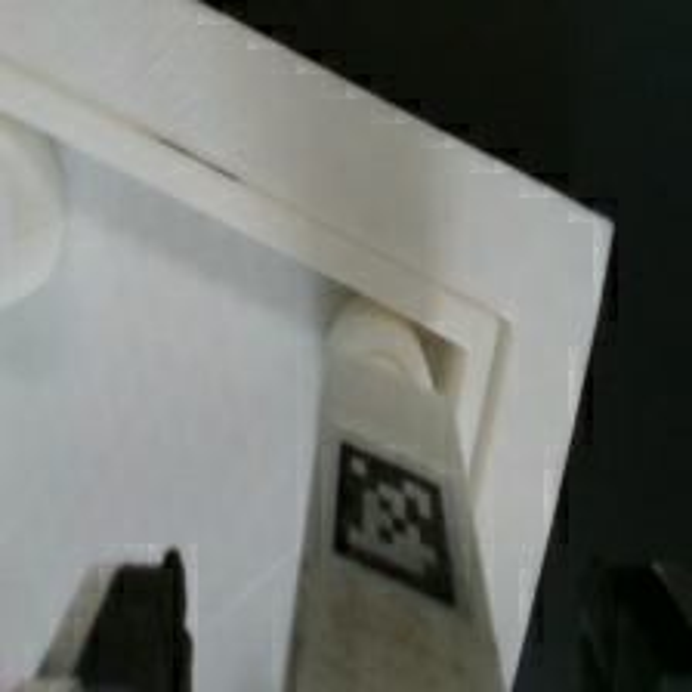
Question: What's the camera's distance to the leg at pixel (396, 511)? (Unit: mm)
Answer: 88

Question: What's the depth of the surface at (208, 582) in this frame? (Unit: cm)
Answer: 16.4

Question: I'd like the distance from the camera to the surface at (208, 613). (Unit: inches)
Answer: 6.5

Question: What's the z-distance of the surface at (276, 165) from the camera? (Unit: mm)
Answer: 122

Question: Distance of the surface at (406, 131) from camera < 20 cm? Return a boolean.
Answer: True

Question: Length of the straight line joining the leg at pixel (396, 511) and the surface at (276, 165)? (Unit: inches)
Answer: 2.4

